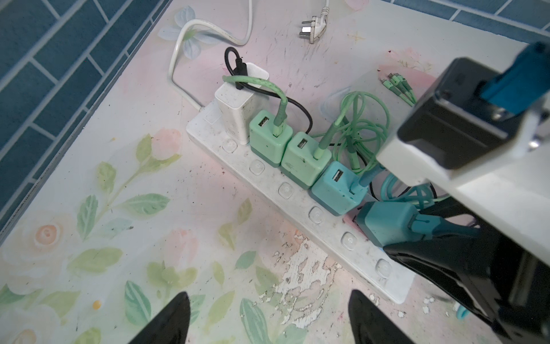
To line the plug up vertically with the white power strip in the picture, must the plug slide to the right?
no
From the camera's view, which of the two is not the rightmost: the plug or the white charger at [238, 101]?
the white charger
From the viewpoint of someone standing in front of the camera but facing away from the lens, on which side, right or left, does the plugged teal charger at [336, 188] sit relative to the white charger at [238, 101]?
right
